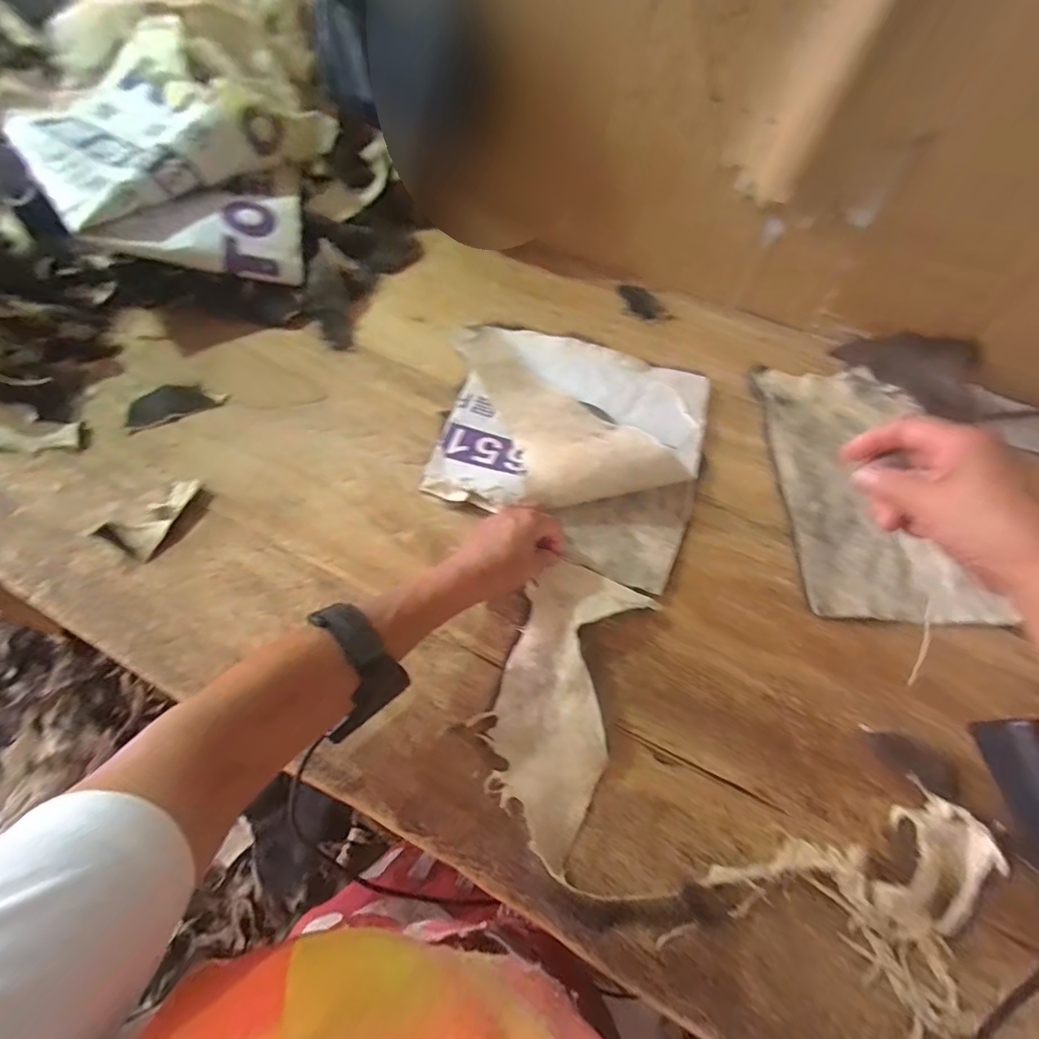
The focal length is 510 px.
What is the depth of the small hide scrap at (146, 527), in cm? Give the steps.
Opposite edges: (97, 537), (198, 480)
Physical size ≈ 11.3 cm
Apparent size = √((198 − 97)² + (537 − 480)²) = 116 px
Distance = focal length × physical size ÷ apparent size = 510 × 11.3 ÷ 116 = 49.7 cm
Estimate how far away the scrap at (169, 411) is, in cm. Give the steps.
Opposite edges: (126, 429), (226, 395)
Physical size ≈ 12.1 cm
Apparent size = √((226 − 126)² + (429 − 395)²) = 106 px
Distance = focal length × physical size ÷ apparent size = 510 × 12.1 ÷ 106 = 58.2 cm
